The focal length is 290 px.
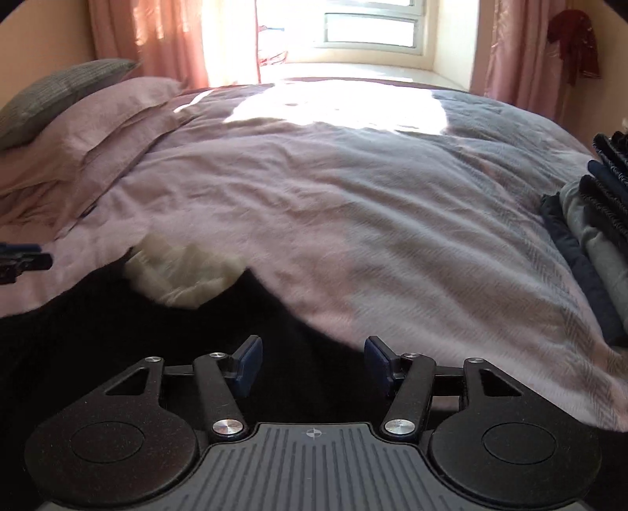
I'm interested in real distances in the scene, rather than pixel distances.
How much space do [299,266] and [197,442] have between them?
180mm

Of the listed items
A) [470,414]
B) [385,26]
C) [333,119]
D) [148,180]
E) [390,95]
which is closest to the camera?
[470,414]

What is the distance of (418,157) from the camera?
0.355 metres

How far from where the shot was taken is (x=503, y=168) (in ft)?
1.164

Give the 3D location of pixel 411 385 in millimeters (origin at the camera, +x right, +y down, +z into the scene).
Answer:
(29, 31, 76)

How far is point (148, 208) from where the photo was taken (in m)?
0.288

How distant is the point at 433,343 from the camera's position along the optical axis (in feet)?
0.560

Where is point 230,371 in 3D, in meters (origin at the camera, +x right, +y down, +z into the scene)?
(-0.027, 0.033, 0.095)

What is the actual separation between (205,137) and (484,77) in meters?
1.464

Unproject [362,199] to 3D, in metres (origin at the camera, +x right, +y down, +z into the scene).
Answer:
(0.054, -0.076, 0.287)

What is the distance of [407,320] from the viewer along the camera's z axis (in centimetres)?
18.5

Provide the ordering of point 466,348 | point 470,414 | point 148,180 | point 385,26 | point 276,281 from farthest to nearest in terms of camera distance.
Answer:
point 385,26
point 148,180
point 276,281
point 466,348
point 470,414

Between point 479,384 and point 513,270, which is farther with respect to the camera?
point 513,270

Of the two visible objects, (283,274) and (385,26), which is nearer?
(283,274)

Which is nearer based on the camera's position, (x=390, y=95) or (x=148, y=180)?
(x=148, y=180)

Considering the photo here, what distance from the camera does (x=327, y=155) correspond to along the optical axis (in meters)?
0.361

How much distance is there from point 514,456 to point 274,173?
345 millimetres

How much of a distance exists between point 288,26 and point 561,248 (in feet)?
6.894

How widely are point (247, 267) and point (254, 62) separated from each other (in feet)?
4.359

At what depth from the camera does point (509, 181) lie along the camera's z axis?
0.328 m

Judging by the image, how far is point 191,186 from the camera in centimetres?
32.5

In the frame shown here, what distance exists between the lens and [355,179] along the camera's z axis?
12.35 inches

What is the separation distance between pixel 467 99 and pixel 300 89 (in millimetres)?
464
